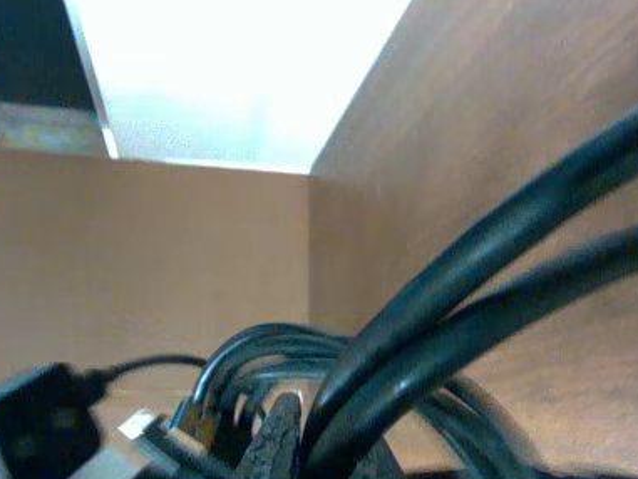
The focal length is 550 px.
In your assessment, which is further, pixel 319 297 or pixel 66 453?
pixel 319 297

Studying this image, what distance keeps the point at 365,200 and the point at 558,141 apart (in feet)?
1.226

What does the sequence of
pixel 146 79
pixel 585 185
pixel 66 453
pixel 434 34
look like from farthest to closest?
1. pixel 146 79
2. pixel 434 34
3. pixel 66 453
4. pixel 585 185

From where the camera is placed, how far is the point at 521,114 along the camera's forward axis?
375mm

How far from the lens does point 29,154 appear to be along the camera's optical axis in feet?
3.055

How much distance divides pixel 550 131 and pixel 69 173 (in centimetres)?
83.2

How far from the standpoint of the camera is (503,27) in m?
0.404

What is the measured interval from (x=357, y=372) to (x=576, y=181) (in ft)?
0.144

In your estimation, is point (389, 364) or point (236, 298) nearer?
point (389, 364)

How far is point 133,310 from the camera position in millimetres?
900

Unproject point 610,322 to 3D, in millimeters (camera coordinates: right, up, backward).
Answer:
(154, -44, -285)

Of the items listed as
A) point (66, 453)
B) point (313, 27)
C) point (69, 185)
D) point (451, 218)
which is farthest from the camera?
point (69, 185)

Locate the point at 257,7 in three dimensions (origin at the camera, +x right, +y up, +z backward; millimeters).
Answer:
(-70, 263, -612)

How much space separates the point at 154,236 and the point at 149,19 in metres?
0.411

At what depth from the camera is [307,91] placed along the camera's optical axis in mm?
777

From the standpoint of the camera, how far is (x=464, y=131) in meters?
0.453

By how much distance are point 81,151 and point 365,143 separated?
1.794 feet

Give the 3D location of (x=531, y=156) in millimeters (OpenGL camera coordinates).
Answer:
(142, 56, -361)

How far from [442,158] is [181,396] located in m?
0.613

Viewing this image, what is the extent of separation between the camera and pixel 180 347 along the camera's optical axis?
90.4 centimetres

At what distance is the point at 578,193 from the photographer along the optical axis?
77 millimetres

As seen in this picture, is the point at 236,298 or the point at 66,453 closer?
the point at 66,453

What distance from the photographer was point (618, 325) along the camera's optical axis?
27.8cm
